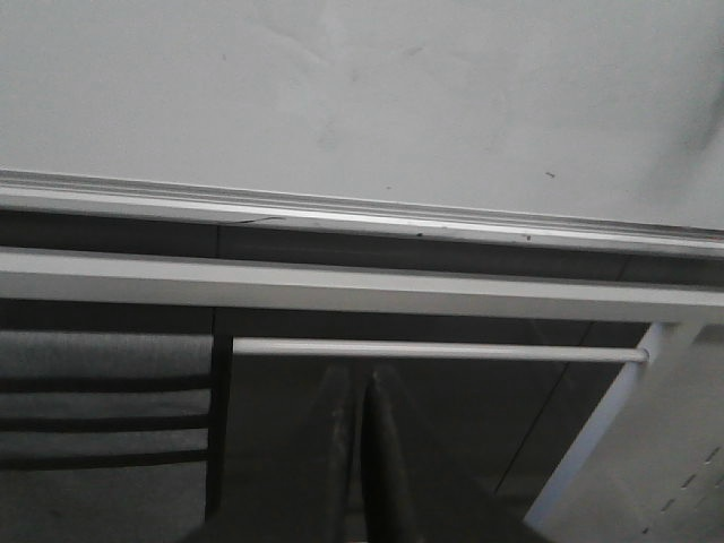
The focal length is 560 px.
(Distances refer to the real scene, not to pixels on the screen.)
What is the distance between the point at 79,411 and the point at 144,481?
8.5 cm

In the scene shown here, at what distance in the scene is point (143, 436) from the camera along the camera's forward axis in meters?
0.36

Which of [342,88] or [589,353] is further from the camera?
[589,353]

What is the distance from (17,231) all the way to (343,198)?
0.521ft

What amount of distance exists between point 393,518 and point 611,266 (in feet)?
1.04

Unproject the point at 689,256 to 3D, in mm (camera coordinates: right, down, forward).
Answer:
(197, 4, 340)

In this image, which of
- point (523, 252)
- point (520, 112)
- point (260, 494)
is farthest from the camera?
point (523, 252)

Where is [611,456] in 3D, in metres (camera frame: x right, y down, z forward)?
(0.216, 0.180, 0.488)

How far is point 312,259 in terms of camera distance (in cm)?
31.3

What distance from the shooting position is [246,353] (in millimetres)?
341

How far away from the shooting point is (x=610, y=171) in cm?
29.7

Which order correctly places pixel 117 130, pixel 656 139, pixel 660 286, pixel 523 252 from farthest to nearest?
pixel 660 286
pixel 523 252
pixel 656 139
pixel 117 130

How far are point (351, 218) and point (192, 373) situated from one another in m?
0.14

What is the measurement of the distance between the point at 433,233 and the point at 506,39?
0.335ft

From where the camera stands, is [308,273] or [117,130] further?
[308,273]

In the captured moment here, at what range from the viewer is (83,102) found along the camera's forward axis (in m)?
0.24

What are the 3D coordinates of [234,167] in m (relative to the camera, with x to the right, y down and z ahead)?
(-0.061, -0.038, 0.264)

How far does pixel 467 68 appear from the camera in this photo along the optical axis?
25.1cm

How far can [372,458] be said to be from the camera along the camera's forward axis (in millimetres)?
91

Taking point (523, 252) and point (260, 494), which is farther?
point (523, 252)

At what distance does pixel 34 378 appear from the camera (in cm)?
32.1

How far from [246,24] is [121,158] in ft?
0.28

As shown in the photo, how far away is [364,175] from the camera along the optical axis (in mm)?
277
